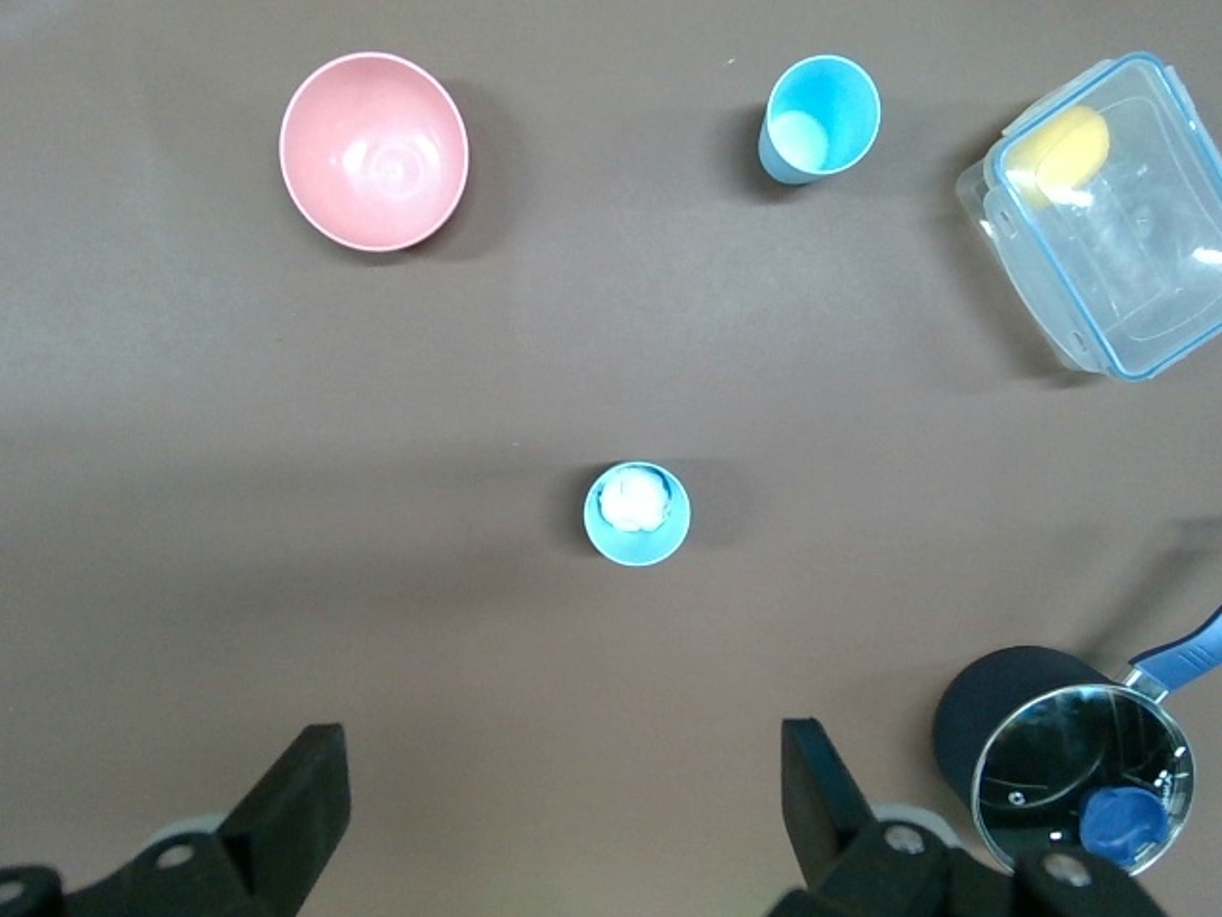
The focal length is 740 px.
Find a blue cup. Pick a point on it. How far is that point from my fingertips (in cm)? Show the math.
Where the fingertips would meet: at (567, 730), depth ≈ 16.4 cm
Blue cup: at (825, 109), depth ≈ 54.7 cm
Forward = object depth - fingertip depth = 54.7 - 16.4 = 38.3 cm
Right of the fingertips ≈ 16.7 cm
Down from the fingertips ≈ -32.2 cm
Straight-line distance = √(forward² + right² + down²) = √(38.3² + 16.7² + (-32.2)²) = 52.8 cm
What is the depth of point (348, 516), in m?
0.615
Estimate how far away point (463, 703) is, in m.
0.641
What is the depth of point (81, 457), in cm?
60.6
